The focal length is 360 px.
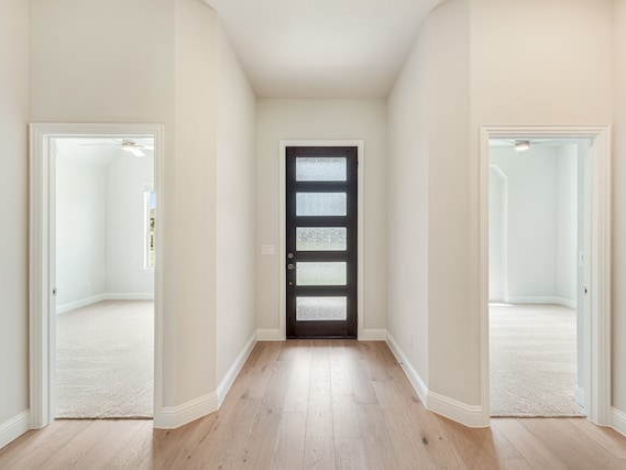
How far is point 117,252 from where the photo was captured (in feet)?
25.4

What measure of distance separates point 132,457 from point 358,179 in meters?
3.60

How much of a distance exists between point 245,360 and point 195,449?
165 cm

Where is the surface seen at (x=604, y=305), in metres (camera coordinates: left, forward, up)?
(-2.09, 2.55, -0.50)

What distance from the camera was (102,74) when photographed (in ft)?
8.67

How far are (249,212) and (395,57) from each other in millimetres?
2265

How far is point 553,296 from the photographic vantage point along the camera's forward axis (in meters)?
6.94

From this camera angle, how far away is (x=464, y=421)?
8.43ft

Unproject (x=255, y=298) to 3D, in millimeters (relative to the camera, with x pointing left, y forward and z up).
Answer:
(726, 4660, -814)

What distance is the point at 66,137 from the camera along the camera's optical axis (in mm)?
2720

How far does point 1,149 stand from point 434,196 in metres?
2.98

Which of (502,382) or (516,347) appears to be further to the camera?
(516,347)

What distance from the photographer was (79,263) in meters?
7.07

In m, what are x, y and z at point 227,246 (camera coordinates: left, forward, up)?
(0.76, 3.25, -0.10)

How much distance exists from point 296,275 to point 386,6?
3114mm

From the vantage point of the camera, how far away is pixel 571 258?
6600 mm

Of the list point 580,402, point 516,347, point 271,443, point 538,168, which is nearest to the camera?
point 271,443

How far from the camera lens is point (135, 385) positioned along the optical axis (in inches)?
131

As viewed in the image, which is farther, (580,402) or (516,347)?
(516,347)

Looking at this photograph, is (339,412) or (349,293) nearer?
(339,412)

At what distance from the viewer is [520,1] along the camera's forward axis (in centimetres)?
257

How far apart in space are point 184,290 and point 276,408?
1.18 meters

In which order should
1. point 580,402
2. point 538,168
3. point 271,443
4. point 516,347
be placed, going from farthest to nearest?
point 538,168, point 516,347, point 580,402, point 271,443
